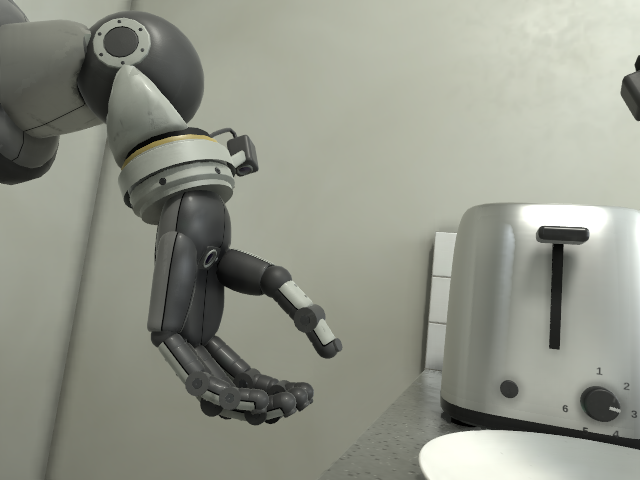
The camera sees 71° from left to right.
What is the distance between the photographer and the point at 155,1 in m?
1.101

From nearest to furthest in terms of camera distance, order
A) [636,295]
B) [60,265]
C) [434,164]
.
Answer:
[636,295] → [434,164] → [60,265]

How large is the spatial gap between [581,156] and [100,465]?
108.5 centimetres

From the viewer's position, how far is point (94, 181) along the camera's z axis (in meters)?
1.053

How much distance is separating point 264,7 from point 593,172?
74.0cm

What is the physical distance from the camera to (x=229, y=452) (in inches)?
33.46

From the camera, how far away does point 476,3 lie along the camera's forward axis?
2.755 feet

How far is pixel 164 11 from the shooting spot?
3.563ft

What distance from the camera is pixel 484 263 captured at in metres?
0.375

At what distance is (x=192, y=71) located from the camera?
0.873 feet

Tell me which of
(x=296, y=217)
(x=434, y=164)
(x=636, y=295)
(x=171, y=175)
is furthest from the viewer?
(x=296, y=217)

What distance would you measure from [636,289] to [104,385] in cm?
97.5

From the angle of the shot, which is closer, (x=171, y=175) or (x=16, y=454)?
(x=171, y=175)

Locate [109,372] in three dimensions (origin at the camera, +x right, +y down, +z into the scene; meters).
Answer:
(-0.449, 0.283, 0.966)

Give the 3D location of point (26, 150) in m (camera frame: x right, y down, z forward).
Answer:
(-0.176, -0.054, 0.272)

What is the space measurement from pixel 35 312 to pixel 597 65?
3.776 feet

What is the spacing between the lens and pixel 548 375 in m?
0.341

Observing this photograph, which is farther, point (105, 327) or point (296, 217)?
point (105, 327)

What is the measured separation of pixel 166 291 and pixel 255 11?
3.086 feet

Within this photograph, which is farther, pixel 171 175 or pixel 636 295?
pixel 636 295

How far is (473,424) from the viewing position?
1.177ft

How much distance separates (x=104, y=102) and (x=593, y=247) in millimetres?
355

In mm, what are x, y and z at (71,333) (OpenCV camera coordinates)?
(-558, 210, 1016)
